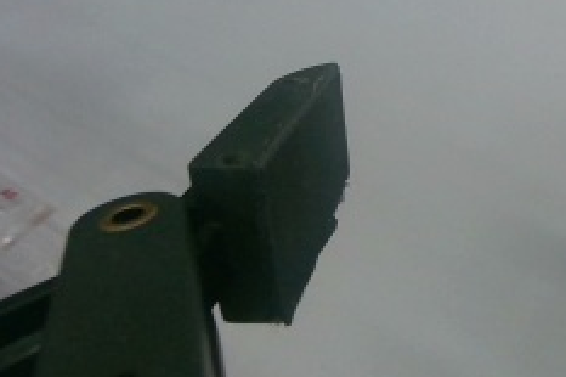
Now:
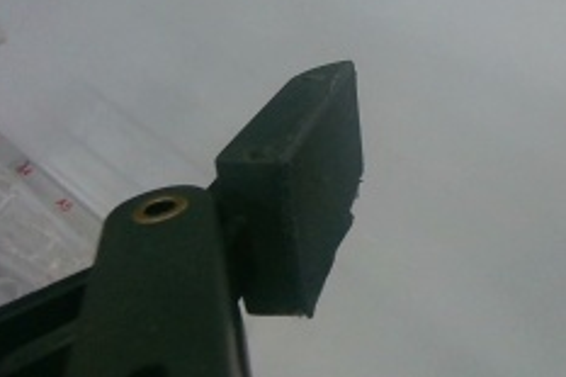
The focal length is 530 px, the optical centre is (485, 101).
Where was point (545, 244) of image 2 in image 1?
[446, 193]
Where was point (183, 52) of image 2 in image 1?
[107, 49]
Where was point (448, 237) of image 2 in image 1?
[356, 193]
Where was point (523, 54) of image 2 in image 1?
[433, 32]
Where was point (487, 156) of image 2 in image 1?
[395, 122]
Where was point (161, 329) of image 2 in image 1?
on the gripper
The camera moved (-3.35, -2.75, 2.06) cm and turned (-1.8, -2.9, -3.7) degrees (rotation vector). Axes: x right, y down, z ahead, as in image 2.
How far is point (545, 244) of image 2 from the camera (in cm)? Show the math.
Same point in image 1: (446, 193)
Lens distortion: small
Corrected for the turn = (446, 193) rotated by (1.8, 2.9, 3.7) degrees = (468, 174)
Disparity in x = 468 - 545 = -77 px
Pixels from centre = 468 - 485 = -17 px
Depth = (focal length * move right - pixels from centre * move ahead) / disparity = (530 * (-3.35) - (-17) * 2.06) / (-77) = (-1775.5 - (-35.02)) / (-77) = -1740.48 / (-77) = 22.6 cm
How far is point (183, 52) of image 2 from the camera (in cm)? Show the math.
Same point in image 1: (107, 49)
Lens distortion: small
Corrected for the turn = (107, 49) rotated by (1.8, 2.9, 3.7) degrees = (149, 11)
Disparity in y = 11 - 52 = -41 px
Pixels from centre = 11 - 101 = -90 px
Depth = (focal length * move down - pixels from centre * move ahead) / disparity = (530 * (-2.75) - (-90) * 2.06) / (-41) = (-1457.5 - (-185.4)) / (-41) = -1272.1 / (-41) = 31.0 cm
